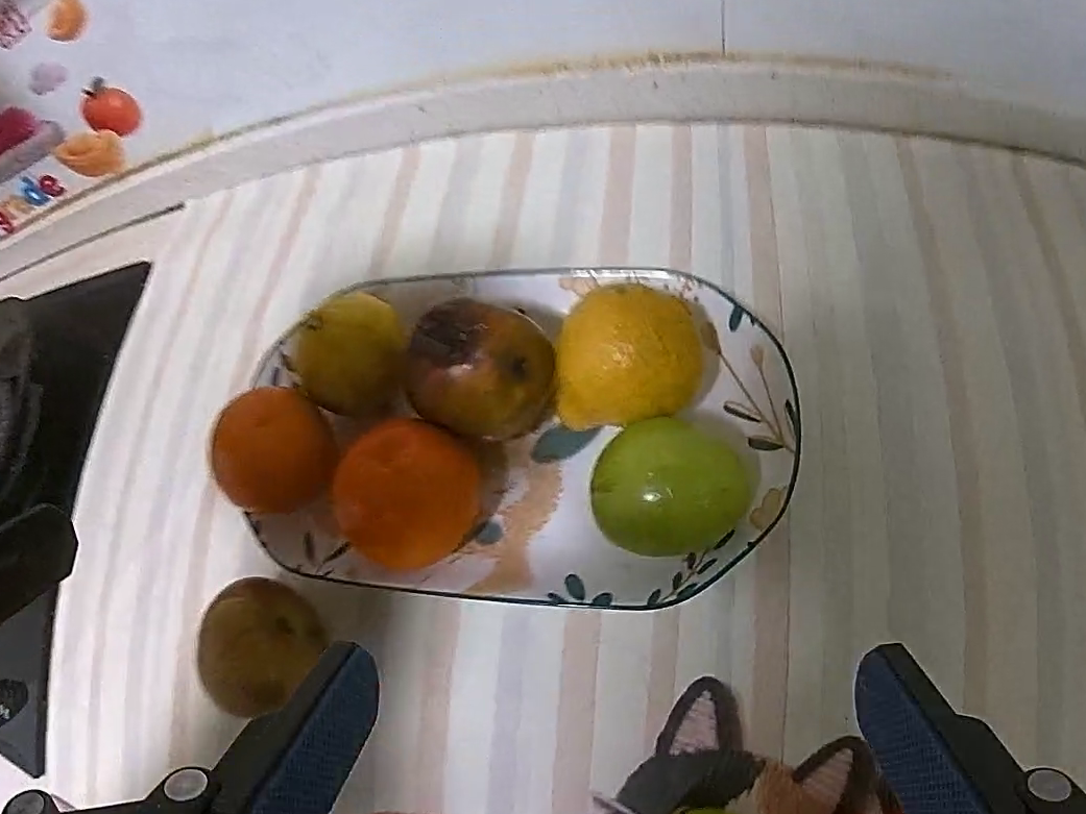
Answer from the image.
From the camera's view, is the claim 'the green fruit at pixel (668, 491) is not left of the brown pear-like fruit at pixel (476, 364)' mistaken?
A. yes B. no
B. no

Sweeping your gaze up the frame from its lower edge, which would you notice first, the green fruit at pixel (668, 491) or the brown pear-like fruit at pixel (476, 364)?
A. the brown pear-like fruit B. the green fruit
B. the green fruit

With the camera turned upside down around its lens axis, which side of the brown pear-like fruit at pixel (476, 364) would the green fruit at pixel (668, 491) be on, right or left?
A. left B. right
A. left

